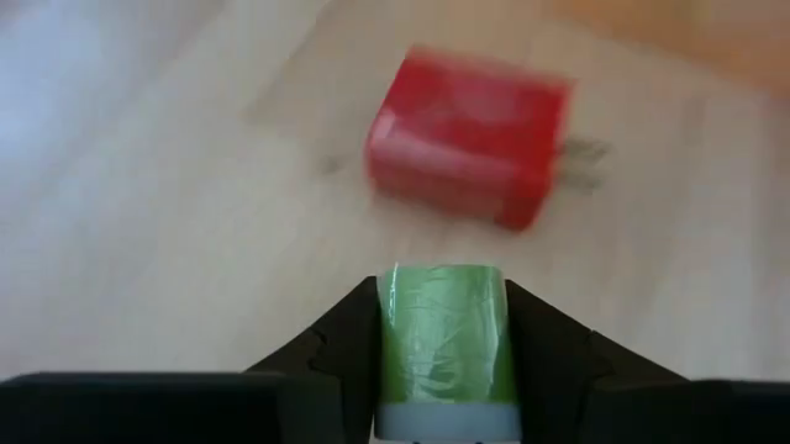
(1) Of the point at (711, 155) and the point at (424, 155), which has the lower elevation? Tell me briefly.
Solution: Of the point at (711, 155) and the point at (424, 155), the point at (711, 155) is lower.
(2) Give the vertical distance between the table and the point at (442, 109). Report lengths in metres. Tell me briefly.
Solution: The point at (442, 109) is 0.028 meters above the table.
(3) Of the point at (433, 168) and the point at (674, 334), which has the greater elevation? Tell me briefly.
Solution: Of the point at (433, 168) and the point at (674, 334), the point at (433, 168) is higher.
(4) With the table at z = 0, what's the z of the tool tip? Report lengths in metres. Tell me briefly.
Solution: The fingertips are 0.016 meters off the table.
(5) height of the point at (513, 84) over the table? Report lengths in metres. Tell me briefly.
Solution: Measured up from the table, the point at (513, 84) is at 0.027 meters.
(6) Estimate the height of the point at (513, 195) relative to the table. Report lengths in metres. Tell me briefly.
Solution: Relative to the table, the height of the point at (513, 195) is 0.020 meters.
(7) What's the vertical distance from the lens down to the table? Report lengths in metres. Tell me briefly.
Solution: The lens's height over the table is 0.123 meters.
